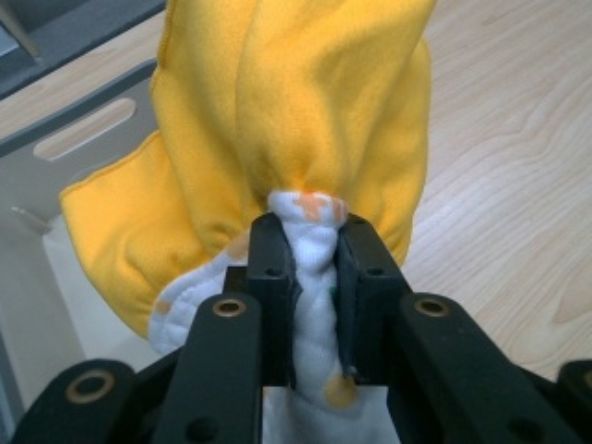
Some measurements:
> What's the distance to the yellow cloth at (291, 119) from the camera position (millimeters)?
roughly 81 mm
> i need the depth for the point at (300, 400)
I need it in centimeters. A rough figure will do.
roughly 9 cm
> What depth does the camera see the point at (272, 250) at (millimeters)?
roughly 85 mm
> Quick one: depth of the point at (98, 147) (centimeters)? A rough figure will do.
roughly 31 cm
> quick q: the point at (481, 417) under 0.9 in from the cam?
nope
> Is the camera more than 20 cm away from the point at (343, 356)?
nope
